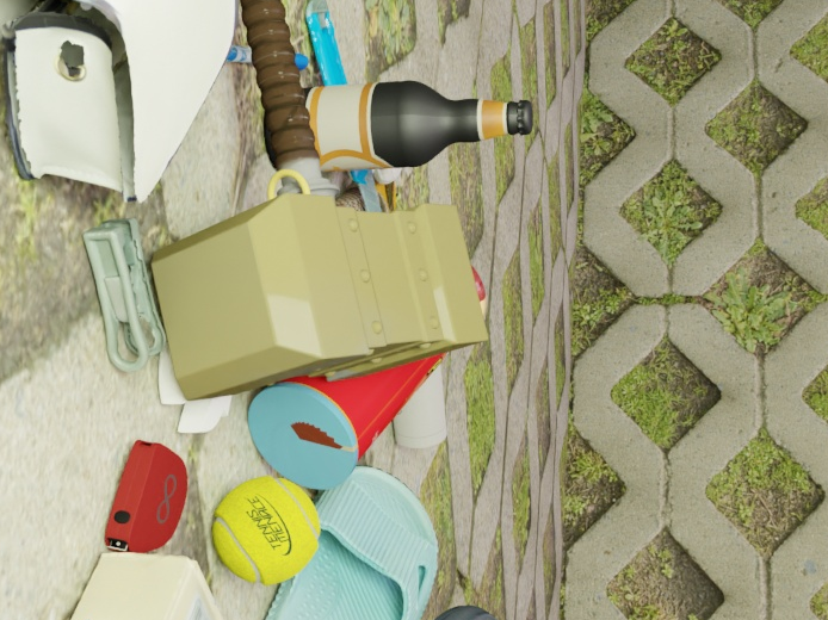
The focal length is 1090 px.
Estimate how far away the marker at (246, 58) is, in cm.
74.7
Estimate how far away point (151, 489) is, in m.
0.567
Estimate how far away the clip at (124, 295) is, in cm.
55.0
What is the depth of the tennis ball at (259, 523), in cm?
67.4
